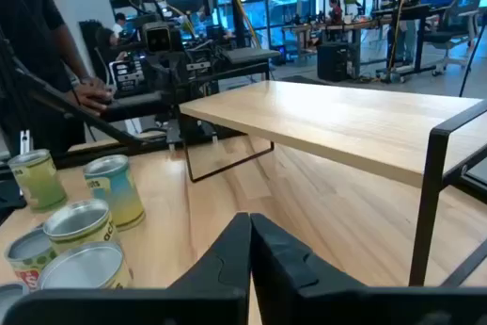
(1) If only the right half of the picture were blacked out, would the tuna can @ (90, 267) be mostly blacked out too?
Solution: no
(2) Hit the tuna can @ (90, 267) sideways toward the nearest side edge of the frame. Which way is that, right or left?
Solution: left
(3) Turning the picture 90 degrees anticlockwise into portrait, which half would hold the tall can @ (78, 225), the top or bottom?
Solution: bottom
